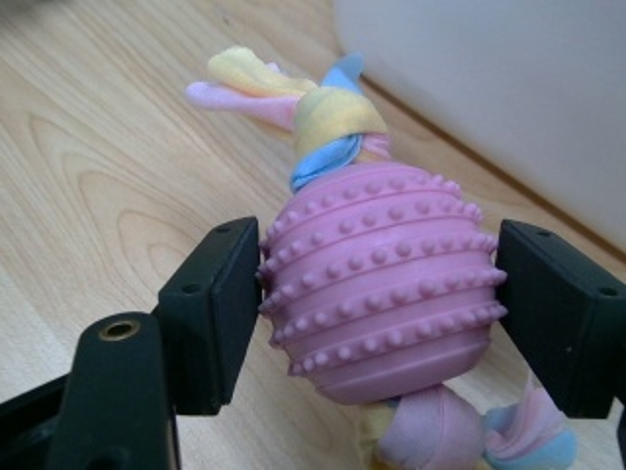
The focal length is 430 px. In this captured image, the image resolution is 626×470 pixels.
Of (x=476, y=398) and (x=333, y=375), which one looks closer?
(x=333, y=375)

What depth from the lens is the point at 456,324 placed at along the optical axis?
80mm

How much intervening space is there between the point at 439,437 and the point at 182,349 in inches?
1.98

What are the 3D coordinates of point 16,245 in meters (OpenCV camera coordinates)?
(-0.120, 0.004, 0.181)

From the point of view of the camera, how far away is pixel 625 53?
111 mm

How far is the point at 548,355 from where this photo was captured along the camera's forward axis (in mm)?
77

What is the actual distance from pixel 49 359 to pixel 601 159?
0.206 metres

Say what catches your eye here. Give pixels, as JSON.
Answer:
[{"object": "rope toy", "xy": [380, 284]}]

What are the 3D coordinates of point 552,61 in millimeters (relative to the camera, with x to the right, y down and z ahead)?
(76, -55, 128)

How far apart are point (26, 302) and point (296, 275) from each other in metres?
0.134

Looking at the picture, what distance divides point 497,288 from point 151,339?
73 mm

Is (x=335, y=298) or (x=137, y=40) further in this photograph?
(x=137, y=40)

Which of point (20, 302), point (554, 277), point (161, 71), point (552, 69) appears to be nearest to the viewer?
point (554, 277)

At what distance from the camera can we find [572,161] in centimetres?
14.5

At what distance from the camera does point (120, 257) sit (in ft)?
0.575

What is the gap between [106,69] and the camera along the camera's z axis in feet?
0.729

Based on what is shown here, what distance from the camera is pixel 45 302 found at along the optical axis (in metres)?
0.169

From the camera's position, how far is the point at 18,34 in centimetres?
23.6
